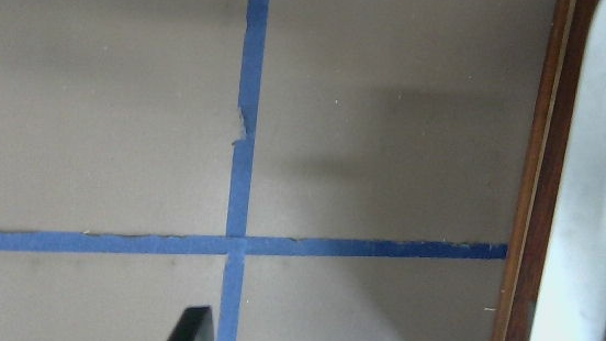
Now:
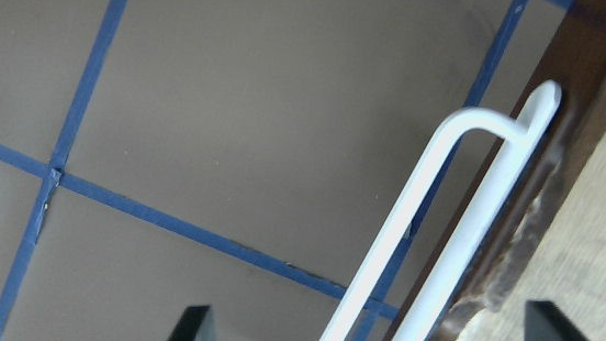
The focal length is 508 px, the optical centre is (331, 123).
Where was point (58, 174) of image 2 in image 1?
out of view
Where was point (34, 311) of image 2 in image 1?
out of view
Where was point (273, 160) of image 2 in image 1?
out of view
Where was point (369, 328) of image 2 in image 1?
[238, 279]
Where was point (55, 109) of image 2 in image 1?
out of view
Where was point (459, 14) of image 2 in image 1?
out of view
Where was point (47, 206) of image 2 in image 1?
out of view
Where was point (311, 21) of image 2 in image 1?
out of view
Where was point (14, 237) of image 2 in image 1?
out of view
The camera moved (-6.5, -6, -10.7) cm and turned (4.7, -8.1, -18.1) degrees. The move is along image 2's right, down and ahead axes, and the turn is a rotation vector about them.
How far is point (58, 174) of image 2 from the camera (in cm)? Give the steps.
In image 1: out of view, so can't triangulate
Depth ≈ 33.8 cm
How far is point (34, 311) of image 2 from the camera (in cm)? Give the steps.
In image 1: out of view, so can't triangulate
Depth ≈ 35.2 cm
